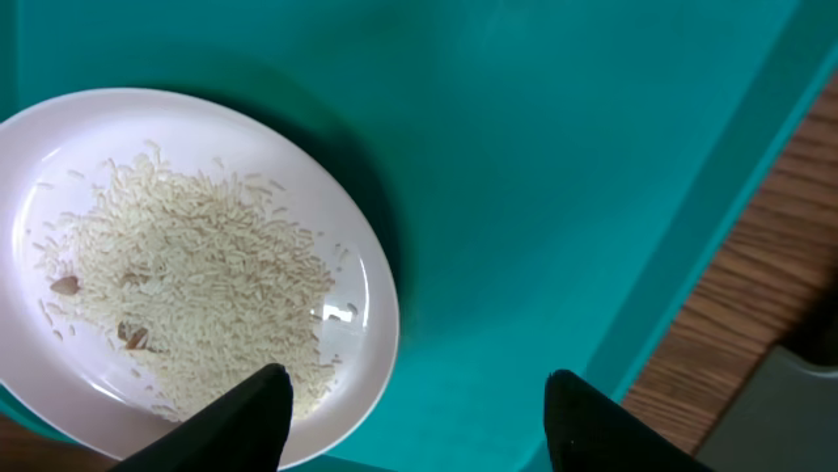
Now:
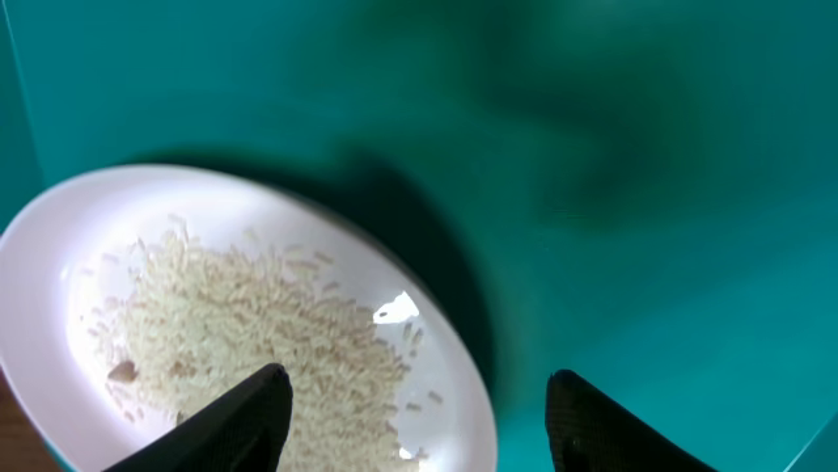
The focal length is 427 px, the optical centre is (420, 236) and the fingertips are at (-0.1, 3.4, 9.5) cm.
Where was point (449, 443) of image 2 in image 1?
[359, 352]
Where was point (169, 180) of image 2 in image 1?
[156, 107]
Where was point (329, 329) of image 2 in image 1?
[274, 245]
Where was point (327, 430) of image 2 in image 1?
[261, 335]
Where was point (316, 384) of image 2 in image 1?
[258, 291]
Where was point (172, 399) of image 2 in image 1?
[115, 310]
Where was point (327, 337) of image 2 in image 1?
[272, 252]
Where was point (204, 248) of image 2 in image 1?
[173, 171]
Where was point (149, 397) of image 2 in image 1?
[88, 312]
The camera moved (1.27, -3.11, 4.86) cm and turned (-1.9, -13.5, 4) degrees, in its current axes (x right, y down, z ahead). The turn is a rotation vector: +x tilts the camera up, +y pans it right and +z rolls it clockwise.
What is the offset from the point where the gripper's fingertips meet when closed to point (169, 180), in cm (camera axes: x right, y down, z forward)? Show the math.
Match in image 1: (156, 107)
Lens distortion: small
Without the rotation = (156, 107) rotated by (1.9, 13.5, -4) degrees = (270, 120)
Shift in x = 270 − 169 = 101 px
Pixels from centre = 270 − 420 = -150 px
Depth = (focal length × move right − pixels from centre × move ahead) / shift = (427 × 1.27 − (-150) × 4.86) / 101 = (542.29 − (-729)) / 101 = 1271.29 / 101 = 12.6 cm
Right of the camera = (x − centre x) × depth / focal length = (169 − 420) × 12.6 / 427 = -7.4 cm
Down from the camera = (y − centre y) × depth / focal length = (180 − 236) × 12.6 / 427 = -1.7 cm
Offset = (right, down, depth) − fingertips = (-7.4, -1.7, 12.6) − (-0.1, 3.4, 9.5) = (-7.3, -5.1, 3.1) cm
Between the fingers? no
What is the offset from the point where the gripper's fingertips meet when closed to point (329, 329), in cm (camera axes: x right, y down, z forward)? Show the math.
Match in image 1: (274, 245)
Lens distortion: small
Without the rotation = (274, 245) rotated by (1.9, 13.5, -4) degrees = (380, 237)
Shift in y = 237 − 329 = -92 px
Pixels from centre = 237 − 236 = 1 px
Depth = (focal length × move down − pixels from centre × move ahead) / shift = (427 × (-3.11) − 1 × 4.86) / (-92) = (-1327.97 − 4.86) / (-92) = -1332.83 / (-92) = 14.5 cm
Right of the camera = (x − centre x) × depth / focal length = (329 − 420) × 14.5 / 427 = -3.1 cm
Down from the camera = (y − centre y) × depth / focal length = (329 − 236) × 14.5 / 427 = 3.2 cm
Offset = (right, down, depth) − fingertips = (-3.1, 3.2, 14.5) − (-0.1, 3.4, 9.5) = (-3.0, -0.2, 5.0) cm
Between the fingers? no
